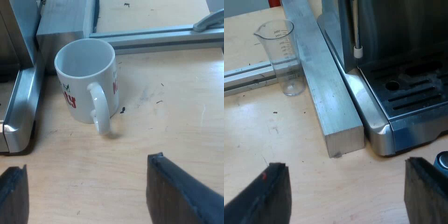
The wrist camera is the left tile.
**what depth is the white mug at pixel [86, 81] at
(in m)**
0.357 meters, roughly.

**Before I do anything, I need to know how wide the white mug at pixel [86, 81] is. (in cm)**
I'd say 7.8 centimeters.

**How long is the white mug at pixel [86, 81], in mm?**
About 120 millimeters.

